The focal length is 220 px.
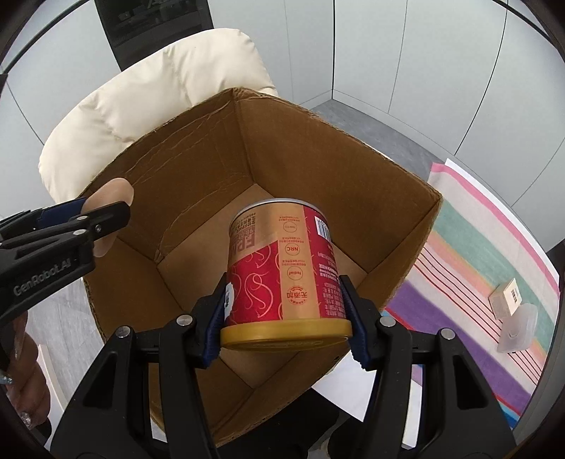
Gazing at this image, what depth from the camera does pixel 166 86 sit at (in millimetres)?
311

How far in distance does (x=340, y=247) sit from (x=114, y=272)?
32.9cm

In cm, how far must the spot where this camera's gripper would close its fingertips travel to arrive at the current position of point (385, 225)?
15.2

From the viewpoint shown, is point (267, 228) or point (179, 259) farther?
point (179, 259)

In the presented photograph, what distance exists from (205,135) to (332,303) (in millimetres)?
293

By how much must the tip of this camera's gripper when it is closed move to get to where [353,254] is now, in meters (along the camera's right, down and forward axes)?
(0.108, 0.012, 0.198)

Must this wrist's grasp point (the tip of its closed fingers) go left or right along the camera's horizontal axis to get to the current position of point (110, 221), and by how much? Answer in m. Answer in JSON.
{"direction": "left", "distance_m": 0.112}

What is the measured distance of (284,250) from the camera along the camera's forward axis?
8.4cm

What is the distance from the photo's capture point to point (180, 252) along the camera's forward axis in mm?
371

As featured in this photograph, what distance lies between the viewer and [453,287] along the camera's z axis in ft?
0.86

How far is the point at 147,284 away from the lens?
26.0 centimetres

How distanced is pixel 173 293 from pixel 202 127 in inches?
10.78

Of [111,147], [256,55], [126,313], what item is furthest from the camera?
[256,55]

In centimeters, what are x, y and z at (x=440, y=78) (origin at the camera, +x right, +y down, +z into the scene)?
(75.2, -69.4, 66.1)

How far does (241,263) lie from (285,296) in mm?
24

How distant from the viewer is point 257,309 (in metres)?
0.07

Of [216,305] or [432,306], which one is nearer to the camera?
[216,305]

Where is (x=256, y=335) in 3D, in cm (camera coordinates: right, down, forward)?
(-0.9, 3.7, 6.5)

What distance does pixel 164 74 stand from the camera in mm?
297

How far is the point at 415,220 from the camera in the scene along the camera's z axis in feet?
0.60

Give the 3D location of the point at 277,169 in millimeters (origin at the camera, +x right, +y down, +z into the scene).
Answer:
(-11, -84, 334)

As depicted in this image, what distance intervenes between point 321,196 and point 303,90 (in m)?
1.11

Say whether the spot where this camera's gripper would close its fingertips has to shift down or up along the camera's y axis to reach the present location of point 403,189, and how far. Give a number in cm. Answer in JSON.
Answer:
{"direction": "up", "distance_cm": 6.7}

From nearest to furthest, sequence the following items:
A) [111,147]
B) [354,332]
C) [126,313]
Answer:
[354,332], [126,313], [111,147]

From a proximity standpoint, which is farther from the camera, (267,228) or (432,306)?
(432,306)

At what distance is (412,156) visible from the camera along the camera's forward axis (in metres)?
1.00

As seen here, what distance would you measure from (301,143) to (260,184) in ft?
0.61
